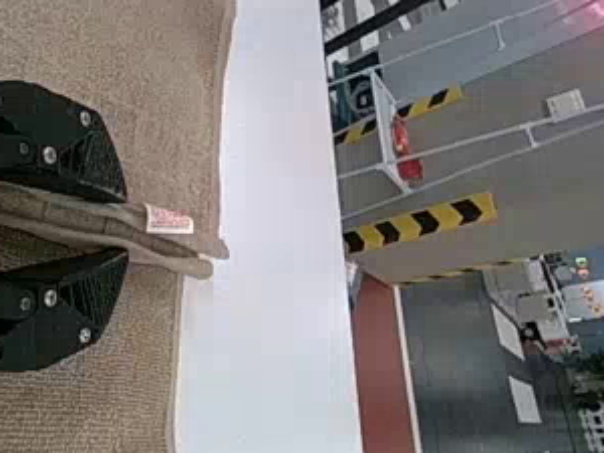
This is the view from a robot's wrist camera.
(1) How far apart are the spot at (401,143) and the spot at (429,407) in real space, point to point?
Solution: The distance is about 1.96 m.
(2) How far apart are the spot at (451,226) and the spot at (105,248) in real space, point to point?
Solution: The distance is about 2.00 m.
(3) How far apart are the spot at (329,67) and the spot at (99,200) in real space, point to point?
Solution: The distance is about 2.83 m.
(4) What distance separates the spot at (401,143) from the camera?
Solution: The spot at (401,143) sits about 2.01 m away.
